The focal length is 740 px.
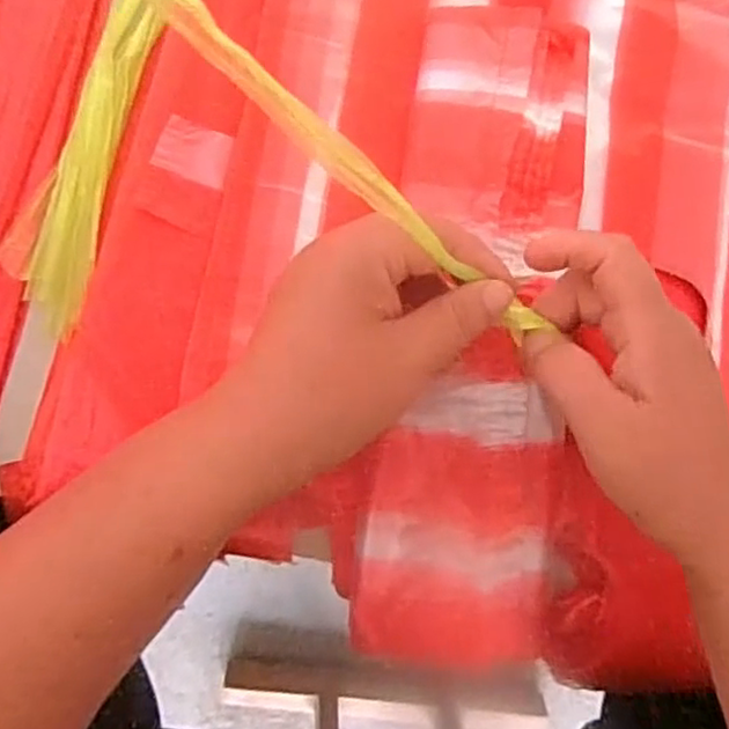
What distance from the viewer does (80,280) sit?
0.371m

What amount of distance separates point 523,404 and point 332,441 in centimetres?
11.4

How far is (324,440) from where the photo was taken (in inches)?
10.78

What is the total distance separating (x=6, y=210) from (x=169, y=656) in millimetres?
549

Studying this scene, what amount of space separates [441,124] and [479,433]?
150mm

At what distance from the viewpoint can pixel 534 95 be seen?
0.348 meters

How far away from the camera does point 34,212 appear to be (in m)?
0.367

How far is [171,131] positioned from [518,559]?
262 mm

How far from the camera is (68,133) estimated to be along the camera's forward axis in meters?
0.373

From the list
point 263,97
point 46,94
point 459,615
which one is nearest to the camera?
point 263,97

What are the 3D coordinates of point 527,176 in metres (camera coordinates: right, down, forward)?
(0.079, -0.092, 0.350)

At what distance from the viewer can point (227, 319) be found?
36.2 centimetres

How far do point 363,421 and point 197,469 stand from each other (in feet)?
0.199

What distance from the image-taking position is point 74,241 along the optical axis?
1.214 ft

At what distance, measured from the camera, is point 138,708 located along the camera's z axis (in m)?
0.455

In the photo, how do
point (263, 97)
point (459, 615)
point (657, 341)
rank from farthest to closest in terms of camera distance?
point (459, 615) > point (657, 341) > point (263, 97)

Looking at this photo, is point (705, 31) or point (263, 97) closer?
point (263, 97)

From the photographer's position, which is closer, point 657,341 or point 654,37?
point 657,341

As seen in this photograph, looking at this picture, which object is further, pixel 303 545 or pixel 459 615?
pixel 303 545

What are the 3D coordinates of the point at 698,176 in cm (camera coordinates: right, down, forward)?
(18.5, -10.4, 39.4)

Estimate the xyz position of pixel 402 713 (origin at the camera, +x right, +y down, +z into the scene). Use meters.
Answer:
(0.039, 0.348, 0.822)

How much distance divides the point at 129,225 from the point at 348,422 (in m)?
0.161

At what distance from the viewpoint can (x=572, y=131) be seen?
366 mm
